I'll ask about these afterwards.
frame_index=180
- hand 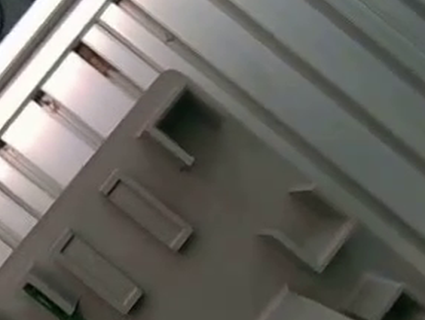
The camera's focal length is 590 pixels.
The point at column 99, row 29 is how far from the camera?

The point at column 99, row 29 sits about 367 millimetres away.

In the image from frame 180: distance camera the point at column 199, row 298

Maybe 359 millimetres.

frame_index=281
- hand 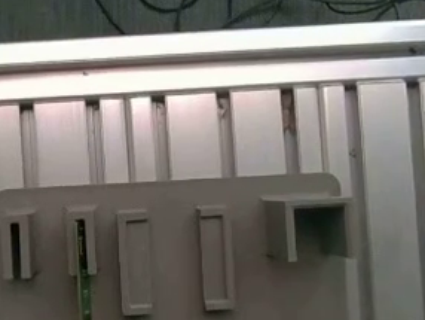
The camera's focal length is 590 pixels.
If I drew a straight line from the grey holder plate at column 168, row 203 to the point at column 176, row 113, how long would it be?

55 millimetres or so.

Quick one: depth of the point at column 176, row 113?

Roughly 360 millimetres from the viewpoint.

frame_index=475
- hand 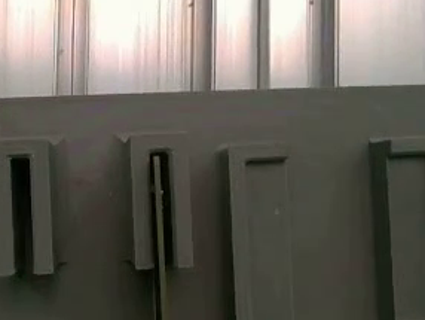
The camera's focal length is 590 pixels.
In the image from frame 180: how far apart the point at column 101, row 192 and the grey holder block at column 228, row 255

Approximately 86 millimetres.

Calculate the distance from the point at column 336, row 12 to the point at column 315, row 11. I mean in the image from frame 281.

I get 42 millimetres.

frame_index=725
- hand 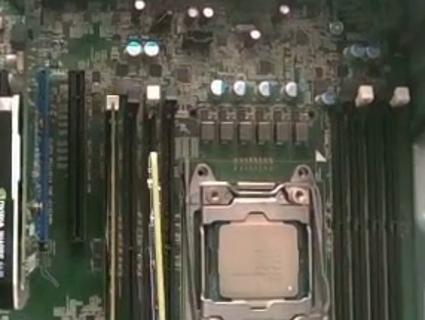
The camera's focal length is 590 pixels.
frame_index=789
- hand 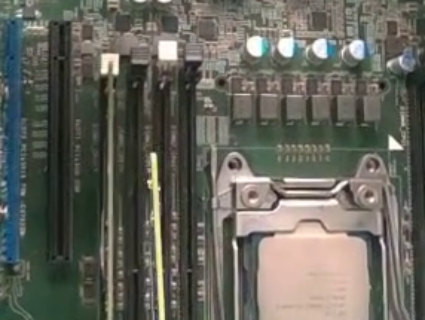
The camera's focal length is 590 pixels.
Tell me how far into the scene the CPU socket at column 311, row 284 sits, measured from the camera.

It's roughly 229 millimetres from the lens.

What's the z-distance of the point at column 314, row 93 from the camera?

Its depth is about 242 millimetres.

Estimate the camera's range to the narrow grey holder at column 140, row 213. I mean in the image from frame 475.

About 161 millimetres.

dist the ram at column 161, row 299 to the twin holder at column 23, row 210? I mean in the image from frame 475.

Estimated: 46 millimetres.

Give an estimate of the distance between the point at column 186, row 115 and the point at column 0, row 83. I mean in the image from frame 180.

Roughly 119 millimetres.

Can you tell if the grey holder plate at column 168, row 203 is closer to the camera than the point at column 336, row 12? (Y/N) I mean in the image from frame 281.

Y

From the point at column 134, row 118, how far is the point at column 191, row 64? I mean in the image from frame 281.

It's about 48 millimetres.

